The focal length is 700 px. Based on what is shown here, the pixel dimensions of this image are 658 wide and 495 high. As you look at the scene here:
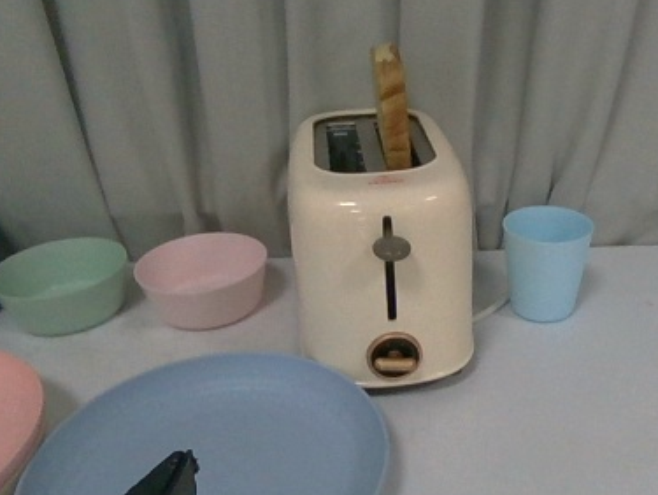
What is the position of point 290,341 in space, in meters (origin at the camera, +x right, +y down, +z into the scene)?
(-0.032, 0.081, 0.604)

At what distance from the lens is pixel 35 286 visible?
2.275ft

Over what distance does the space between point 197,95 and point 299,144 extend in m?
0.14

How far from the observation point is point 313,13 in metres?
0.61

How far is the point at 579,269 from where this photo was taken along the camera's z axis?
579 mm

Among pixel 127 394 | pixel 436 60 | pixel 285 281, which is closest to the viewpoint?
pixel 127 394

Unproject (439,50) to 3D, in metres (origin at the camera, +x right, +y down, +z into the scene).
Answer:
(0.096, -0.169, 0.606)

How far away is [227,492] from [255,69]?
1.189ft

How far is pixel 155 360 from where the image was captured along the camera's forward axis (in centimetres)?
59.6

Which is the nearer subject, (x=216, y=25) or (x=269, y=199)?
(x=216, y=25)

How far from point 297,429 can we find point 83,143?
36.5 centimetres

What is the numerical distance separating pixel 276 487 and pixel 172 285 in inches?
11.47

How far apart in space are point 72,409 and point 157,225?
23.9 centimetres

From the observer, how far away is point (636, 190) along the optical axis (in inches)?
26.47

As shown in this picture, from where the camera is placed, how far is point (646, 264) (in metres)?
0.68

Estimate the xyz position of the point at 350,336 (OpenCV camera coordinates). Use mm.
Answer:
(15, 63, 497)

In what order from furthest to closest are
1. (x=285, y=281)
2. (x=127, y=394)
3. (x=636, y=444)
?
1. (x=285, y=281)
2. (x=127, y=394)
3. (x=636, y=444)

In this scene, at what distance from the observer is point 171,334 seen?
2.067ft

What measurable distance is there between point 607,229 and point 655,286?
0.292ft

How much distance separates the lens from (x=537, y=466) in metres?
0.45

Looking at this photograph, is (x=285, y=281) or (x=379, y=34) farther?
(x=285, y=281)

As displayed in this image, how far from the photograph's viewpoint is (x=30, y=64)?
0.64 m

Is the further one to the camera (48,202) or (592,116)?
(48,202)
